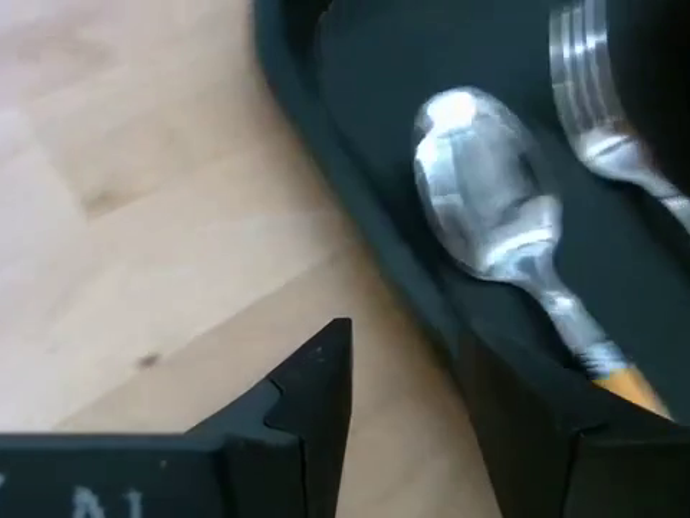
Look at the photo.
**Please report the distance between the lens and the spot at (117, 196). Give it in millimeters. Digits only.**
144

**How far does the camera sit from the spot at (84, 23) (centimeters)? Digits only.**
16.0

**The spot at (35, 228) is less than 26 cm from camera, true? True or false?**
true

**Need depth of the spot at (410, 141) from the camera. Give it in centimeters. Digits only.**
15.8

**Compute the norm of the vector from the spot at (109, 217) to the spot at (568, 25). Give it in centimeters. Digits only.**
18.2

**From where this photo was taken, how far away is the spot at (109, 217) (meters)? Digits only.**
0.142

